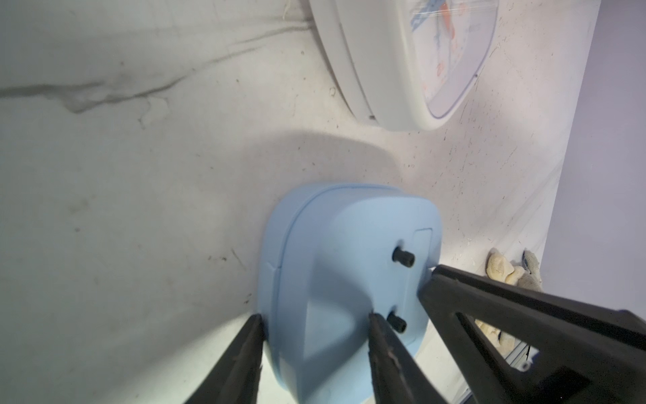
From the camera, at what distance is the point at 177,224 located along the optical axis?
0.084 m

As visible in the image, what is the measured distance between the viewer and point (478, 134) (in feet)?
0.714

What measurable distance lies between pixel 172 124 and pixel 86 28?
0.029 meters

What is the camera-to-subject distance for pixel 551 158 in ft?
1.360

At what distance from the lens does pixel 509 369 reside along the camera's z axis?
0.352ft

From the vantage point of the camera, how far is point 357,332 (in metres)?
0.092

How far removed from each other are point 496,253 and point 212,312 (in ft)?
1.088

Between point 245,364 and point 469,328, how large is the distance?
0.101 metres

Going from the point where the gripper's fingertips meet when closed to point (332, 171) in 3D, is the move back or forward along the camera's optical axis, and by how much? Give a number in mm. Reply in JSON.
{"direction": "forward", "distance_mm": 25}

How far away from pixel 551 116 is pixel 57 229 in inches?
21.97

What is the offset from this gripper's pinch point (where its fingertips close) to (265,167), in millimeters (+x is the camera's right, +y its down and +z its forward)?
(-23, -64, 4)

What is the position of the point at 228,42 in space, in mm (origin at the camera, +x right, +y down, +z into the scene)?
(-33, -54, 83)

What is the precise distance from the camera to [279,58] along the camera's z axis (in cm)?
9.4

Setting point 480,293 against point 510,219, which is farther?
point 510,219

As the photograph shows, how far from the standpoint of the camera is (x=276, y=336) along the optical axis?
85 mm

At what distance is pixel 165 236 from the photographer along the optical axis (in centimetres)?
8.2

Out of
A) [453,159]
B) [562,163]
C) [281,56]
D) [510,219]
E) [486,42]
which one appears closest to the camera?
[281,56]

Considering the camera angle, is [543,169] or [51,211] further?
[543,169]

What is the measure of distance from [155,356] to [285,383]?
5.1 cm

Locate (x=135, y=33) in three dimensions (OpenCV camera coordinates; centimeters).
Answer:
(-5.6, -4.7, 6.9)

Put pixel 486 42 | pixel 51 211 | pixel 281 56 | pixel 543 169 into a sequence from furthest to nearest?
pixel 543 169 > pixel 486 42 > pixel 281 56 > pixel 51 211

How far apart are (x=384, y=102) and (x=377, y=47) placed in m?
0.021

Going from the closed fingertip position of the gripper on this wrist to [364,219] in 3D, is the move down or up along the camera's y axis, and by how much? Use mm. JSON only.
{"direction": "up", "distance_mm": 43}

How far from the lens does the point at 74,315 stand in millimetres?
71

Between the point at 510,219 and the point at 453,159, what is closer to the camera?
the point at 453,159

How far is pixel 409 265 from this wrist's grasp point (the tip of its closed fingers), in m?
0.046

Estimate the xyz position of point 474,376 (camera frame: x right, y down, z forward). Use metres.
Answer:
(0.070, 0.074, 0.100)
